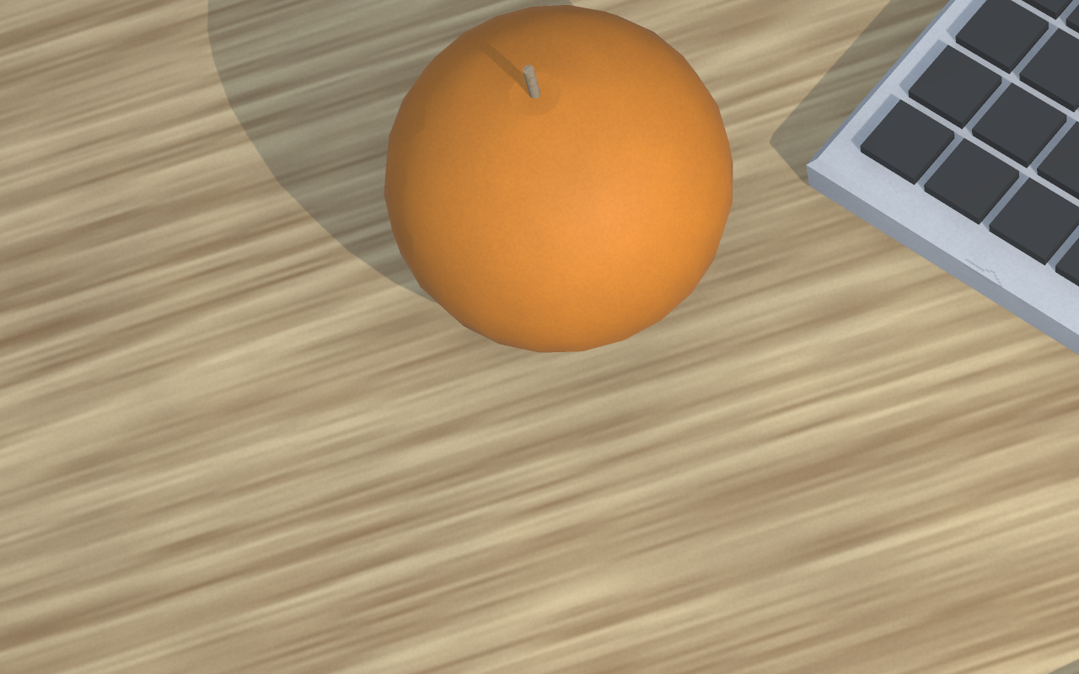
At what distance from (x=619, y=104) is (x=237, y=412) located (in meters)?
0.130

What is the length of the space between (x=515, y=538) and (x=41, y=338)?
13.5cm

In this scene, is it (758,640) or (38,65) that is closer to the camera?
(758,640)

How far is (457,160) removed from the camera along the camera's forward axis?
2.419 ft

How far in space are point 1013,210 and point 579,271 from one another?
110 millimetres

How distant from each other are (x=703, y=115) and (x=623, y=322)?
2.00 inches

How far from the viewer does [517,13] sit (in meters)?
0.761

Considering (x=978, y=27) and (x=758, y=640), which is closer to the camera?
(x=758, y=640)

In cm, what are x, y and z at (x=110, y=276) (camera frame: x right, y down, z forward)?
(-10.7, -1.5, 82.0)

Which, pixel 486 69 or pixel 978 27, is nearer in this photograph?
pixel 486 69

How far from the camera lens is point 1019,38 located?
31.24 inches

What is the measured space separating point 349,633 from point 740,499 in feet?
0.316

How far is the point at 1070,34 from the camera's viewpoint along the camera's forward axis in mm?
795

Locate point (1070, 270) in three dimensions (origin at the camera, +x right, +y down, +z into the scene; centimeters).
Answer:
(12.3, -1.5, 76.2)

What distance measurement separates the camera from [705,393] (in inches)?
30.70

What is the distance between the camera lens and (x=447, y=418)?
78.7 centimetres

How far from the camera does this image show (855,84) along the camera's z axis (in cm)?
81.4

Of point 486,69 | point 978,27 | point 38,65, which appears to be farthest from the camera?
point 38,65

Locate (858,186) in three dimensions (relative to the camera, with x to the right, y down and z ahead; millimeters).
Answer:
(76, -36, 784)

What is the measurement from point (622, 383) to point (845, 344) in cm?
5.4

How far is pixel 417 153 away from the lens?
74.6 cm

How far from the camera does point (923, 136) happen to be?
0.784 m

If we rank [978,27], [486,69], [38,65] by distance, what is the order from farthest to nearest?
[38,65], [978,27], [486,69]
